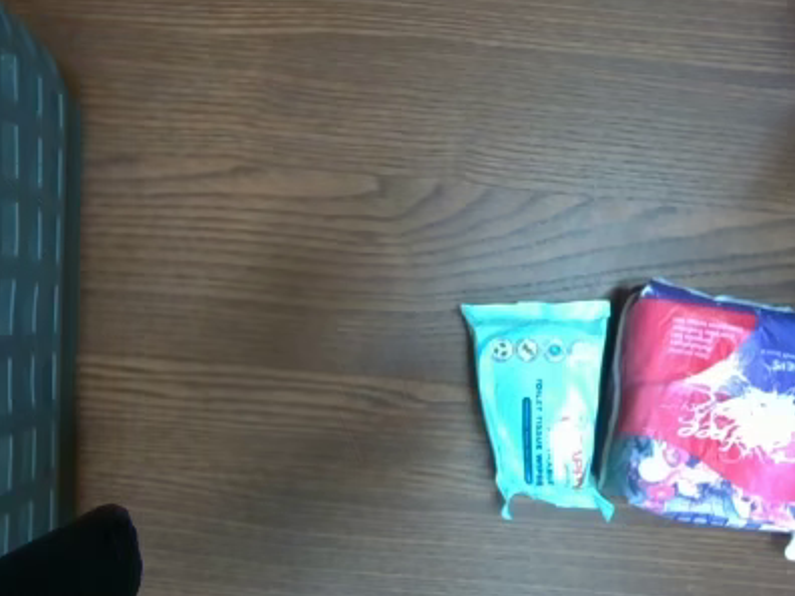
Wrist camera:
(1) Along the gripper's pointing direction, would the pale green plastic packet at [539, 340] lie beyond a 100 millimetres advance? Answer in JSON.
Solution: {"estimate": true}
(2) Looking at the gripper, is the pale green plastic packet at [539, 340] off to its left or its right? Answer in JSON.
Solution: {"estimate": "right"}
